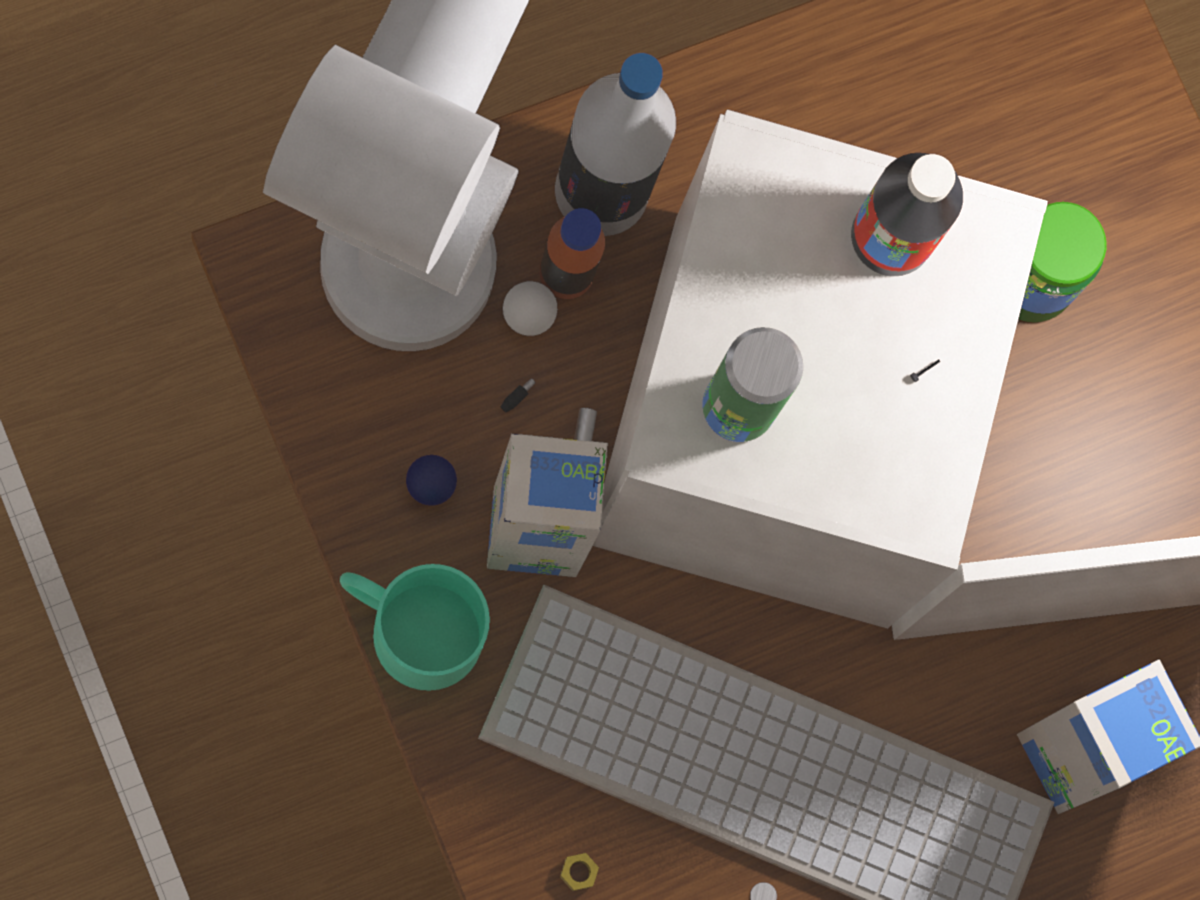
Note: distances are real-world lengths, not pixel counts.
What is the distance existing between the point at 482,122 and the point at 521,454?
398 mm

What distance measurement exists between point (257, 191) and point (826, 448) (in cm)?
126.7

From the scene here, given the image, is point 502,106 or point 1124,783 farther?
point 502,106

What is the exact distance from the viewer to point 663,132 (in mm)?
2484

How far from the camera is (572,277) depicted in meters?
2.596

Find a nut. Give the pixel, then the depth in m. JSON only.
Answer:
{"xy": [590, 866], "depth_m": 2.558}

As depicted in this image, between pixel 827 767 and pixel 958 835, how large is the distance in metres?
0.114

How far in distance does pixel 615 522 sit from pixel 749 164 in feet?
0.977

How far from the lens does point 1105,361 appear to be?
269.4 cm

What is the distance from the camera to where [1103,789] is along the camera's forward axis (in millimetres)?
2464

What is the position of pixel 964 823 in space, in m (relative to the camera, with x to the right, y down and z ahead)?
(0.283, 0.290, 2.589)

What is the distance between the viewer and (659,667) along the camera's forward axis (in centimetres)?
259.1

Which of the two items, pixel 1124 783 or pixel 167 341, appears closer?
pixel 1124 783

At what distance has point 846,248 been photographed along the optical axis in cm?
240.5

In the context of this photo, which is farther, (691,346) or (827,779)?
(827,779)

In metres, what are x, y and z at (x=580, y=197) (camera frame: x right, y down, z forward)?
(-0.015, -0.197, 2.599)

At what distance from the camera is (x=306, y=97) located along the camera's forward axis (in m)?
2.056

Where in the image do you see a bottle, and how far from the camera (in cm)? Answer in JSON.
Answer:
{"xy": [617, 145], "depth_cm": 247.3}

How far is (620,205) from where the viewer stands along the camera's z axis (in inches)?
102.02
